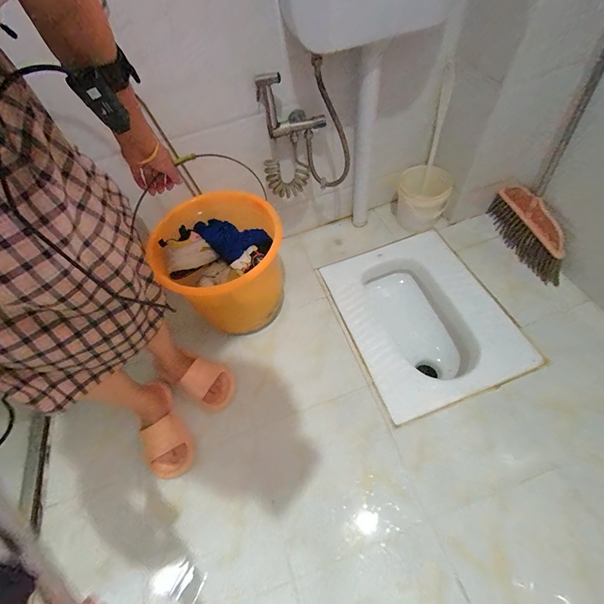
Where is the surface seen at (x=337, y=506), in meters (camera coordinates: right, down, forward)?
(0.078, 0.452, 0.677)

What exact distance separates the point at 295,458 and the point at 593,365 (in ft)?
2.747

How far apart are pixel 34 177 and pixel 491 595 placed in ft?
3.236

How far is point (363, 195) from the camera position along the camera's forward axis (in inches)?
41.36

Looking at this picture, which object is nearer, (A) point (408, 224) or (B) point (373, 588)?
(B) point (373, 588)

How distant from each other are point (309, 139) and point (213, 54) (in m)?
0.280

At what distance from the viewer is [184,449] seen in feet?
2.393

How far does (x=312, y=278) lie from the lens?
0.995m

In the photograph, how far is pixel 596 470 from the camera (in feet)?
2.168

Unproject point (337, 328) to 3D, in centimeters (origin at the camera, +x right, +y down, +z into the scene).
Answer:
(10.2, 7.6, 88.7)

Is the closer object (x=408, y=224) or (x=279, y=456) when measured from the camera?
(x=279, y=456)

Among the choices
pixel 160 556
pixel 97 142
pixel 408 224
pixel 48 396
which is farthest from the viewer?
pixel 408 224

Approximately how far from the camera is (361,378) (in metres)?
0.799

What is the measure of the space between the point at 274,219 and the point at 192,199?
267 mm

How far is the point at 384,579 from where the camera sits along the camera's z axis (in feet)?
1.945

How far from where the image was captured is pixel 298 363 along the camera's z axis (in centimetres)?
84.4

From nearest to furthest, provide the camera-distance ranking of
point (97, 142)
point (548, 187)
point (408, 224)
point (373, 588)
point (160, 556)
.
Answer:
point (373, 588)
point (160, 556)
point (97, 142)
point (548, 187)
point (408, 224)

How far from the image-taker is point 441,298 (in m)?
0.974

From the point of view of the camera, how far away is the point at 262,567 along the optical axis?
2.085ft

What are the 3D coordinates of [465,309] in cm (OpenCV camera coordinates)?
(49.0, 2.3, 92.1)

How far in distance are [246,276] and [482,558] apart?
0.744 metres

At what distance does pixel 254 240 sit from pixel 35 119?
49.7 centimetres

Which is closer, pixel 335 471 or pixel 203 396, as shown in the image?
pixel 335 471
